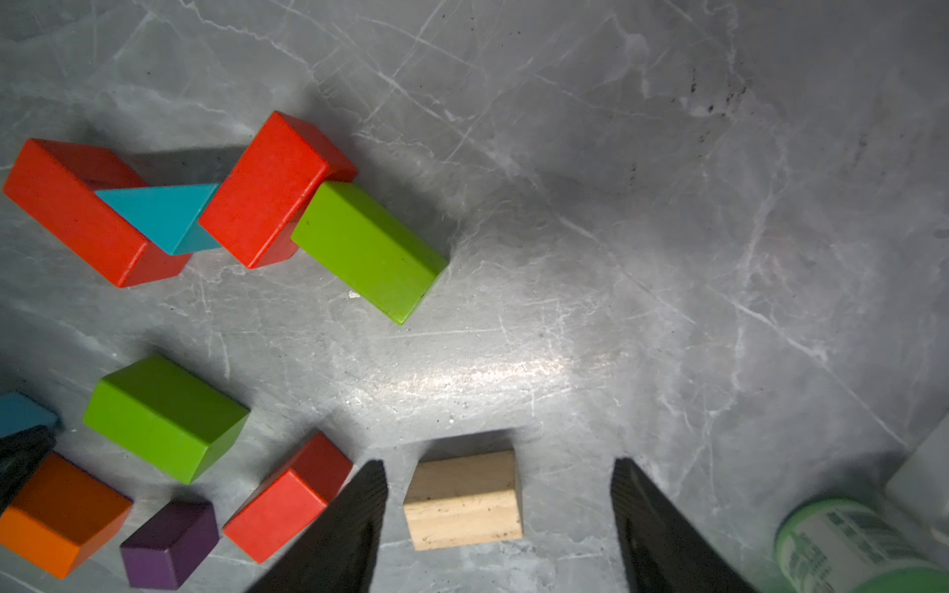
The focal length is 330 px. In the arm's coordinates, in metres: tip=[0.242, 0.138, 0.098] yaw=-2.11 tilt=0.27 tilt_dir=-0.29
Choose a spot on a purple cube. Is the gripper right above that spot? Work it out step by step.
Purple cube: pixel (163, 552)
Going straight down, the gripper lands at: (496, 353)
Offset right in the picture ≈ -0.187 m
Offset up in the picture ≈ -0.105 m
Picture right, in the arm's axes = (cos(yaw), sin(yaw)) = (cos(-2.11), sin(-2.11)) = (-0.513, -0.858)
Picture up, in the arm's axes = (-sin(yaw), cos(yaw)) = (0.858, -0.513)
Move = offset right × picture right + offset up × picture up = -0.187 × (-0.513, -0.858) + (-0.105) × (0.858, -0.513) = (0.006, 0.214) m
Goal = tip + move = (0.242, 0.138) + (0.006, 0.214) = (0.248, 0.352) m
Length of the move = √(0.006² + 0.214²) = 0.214 m
Lined up (within 0.02 m)? 0.214 ≥ 0.02, so no
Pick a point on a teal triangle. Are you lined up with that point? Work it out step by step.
Teal triangle: pixel (163, 211)
Going straight down, the gripper lands at: (496, 353)
Offset right in the picture ≈ -0.145 m
Offset up in the picture ≈ 0.071 m
Picture right, in the arm's axes = (cos(yaw), sin(yaw)) = (cos(-2.11), sin(-2.11)) = (-0.513, -0.858)
Picture up, in the arm's axes = (-sin(yaw), cos(yaw)) = (0.858, -0.513)
Move = offset right × picture right + offset up × picture up = -0.145 × (-0.513, -0.858) + 0.071 × (0.858, -0.513) = (0.135, 0.088) m
Goal = tip + move = (0.242, 0.138) + (0.135, 0.088) = (0.377, 0.226) m
Length of the move = √(0.135² + 0.088²) = 0.161 m
Lined up (within 0.02 m)? 0.161 ≥ 0.02, so no
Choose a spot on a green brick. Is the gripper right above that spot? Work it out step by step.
Green brick: pixel (156, 410)
Going straight down, the gripper lands at: (496, 353)
Offset right in the picture ≈ -0.172 m
Offset up in the picture ≈ -0.022 m
Picture right, in the arm's axes = (cos(yaw), sin(yaw)) = (cos(-2.11), sin(-2.11)) = (-0.513, -0.858)
Picture up, in the arm's axes = (-sin(yaw), cos(yaw)) = (0.858, -0.513)
Move = offset right × picture right + offset up × picture up = -0.172 × (-0.513, -0.858) + (-0.022) × (0.858, -0.513) = (0.069, 0.159) m
Goal = tip + move = (0.242, 0.138) + (0.069, 0.159) = (0.311, 0.297) m
Length of the move = √(0.069² + 0.159²) = 0.173 m
Lined up (within 0.02 m)? 0.173 ≥ 0.02, so no
